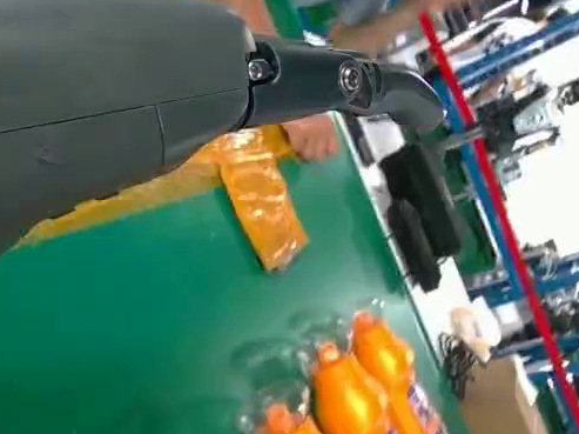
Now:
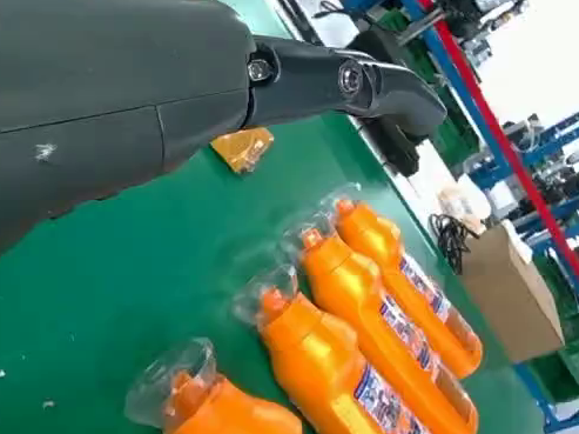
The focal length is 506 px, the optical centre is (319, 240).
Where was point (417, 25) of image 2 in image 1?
[457, 138]
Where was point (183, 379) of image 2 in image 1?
out of view
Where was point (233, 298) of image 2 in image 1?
[240, 407]
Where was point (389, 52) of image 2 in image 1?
[430, 168]
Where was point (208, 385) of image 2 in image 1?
out of view
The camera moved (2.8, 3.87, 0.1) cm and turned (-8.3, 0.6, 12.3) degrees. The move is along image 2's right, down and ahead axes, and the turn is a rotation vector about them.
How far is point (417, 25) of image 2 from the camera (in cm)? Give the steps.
Match in image 1: (457, 138)
Lens distortion: small
Without the rotation = (457, 138) rotated by (8.3, -0.6, -12.3) degrees = (423, 32)
Shift in y = 32 − 25 = 7 px, too small to triangulate
Estimated depth ≈ 219.3 cm
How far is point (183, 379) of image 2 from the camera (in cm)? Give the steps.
Match in image 1: out of view, so can't triangulate
Estimated depth ≈ 28.6 cm
